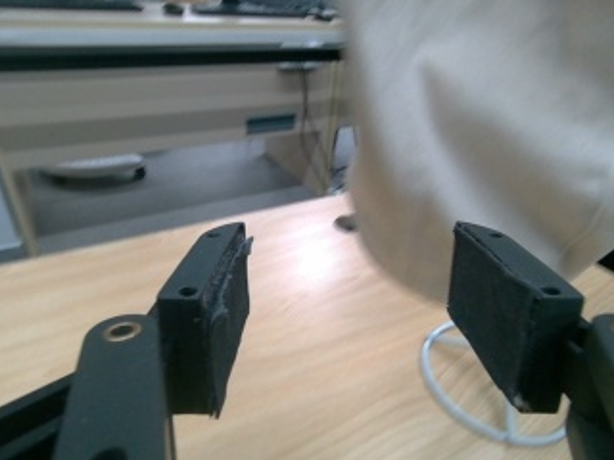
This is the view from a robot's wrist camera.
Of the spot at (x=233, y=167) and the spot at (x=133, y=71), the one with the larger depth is the spot at (x=233, y=167).
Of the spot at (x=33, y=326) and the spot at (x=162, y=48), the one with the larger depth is the spot at (x=162, y=48).
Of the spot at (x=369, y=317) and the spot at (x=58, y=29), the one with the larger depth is the spot at (x=58, y=29).
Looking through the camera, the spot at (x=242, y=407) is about 0.340 meters away.
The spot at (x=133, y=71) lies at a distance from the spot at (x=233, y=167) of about 0.883 meters.
